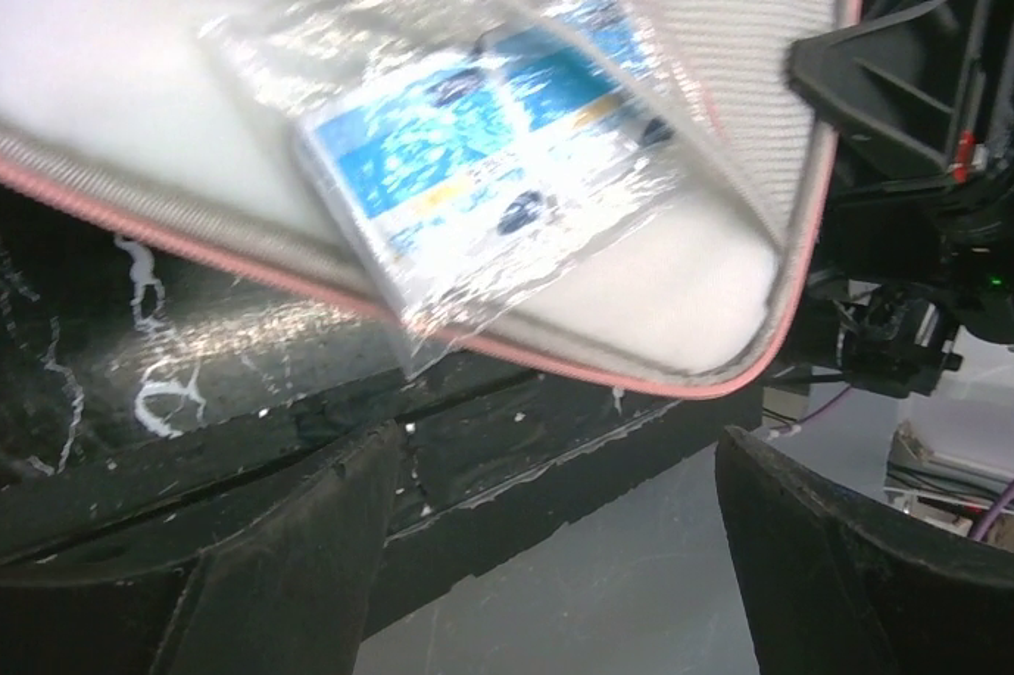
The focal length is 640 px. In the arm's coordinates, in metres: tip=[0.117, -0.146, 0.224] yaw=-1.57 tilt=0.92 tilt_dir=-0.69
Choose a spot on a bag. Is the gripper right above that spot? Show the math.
Bag: at (105, 121)
Where the gripper would land: (274, 322)
Gap right in the picture ≈ -0.074 m
Gap up in the picture ≈ 0.069 m
Picture right, in the arm's axes = (cos(yaw), sin(yaw)) = (cos(-1.57), sin(-1.57)) = (0.001, -1.000)
Picture up, in the arm's axes = (-sin(yaw), cos(yaw)) = (1.000, 0.001)
Move = gap right × picture right + gap up × picture up = -0.074 × (0.001, -1.000) + 0.069 × (1.000, 0.001) = (0.069, 0.074) m
Target = tip + move = (0.117, -0.146) + (0.069, 0.074) = (0.186, -0.072) m
Length of the move = √(0.069² + 0.074²) = 0.101 m
Lined up (within 0.02 m)? 0.101 ≥ 0.02, so no
